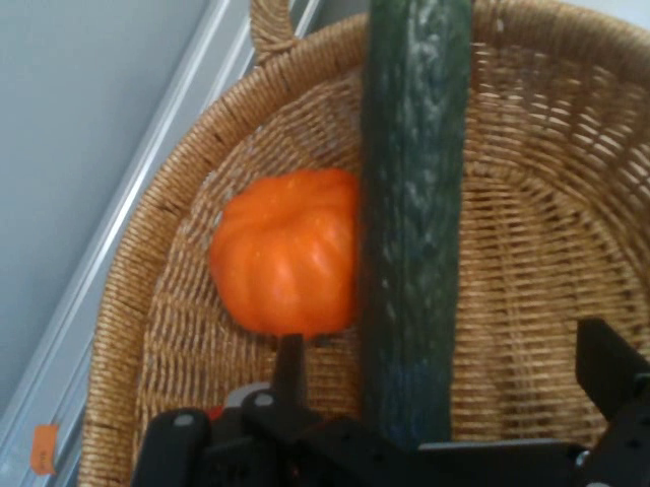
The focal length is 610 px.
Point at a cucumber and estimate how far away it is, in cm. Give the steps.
Pixel: (410, 233)
Edges: (363, 220), (459, 225)
Span in pixels = √((459 - 363)² + (225 - 220)²) = 96 px
Physical span ≈ 3.4 cm
Distance from the camera = focal length · physical span / span in pixels = 610 · 3.4 / 96 = 21.6 cm
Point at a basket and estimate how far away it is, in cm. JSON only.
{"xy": [539, 255], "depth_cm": 26.5}
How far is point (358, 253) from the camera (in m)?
0.230
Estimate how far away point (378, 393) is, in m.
0.213
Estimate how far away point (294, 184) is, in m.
0.268
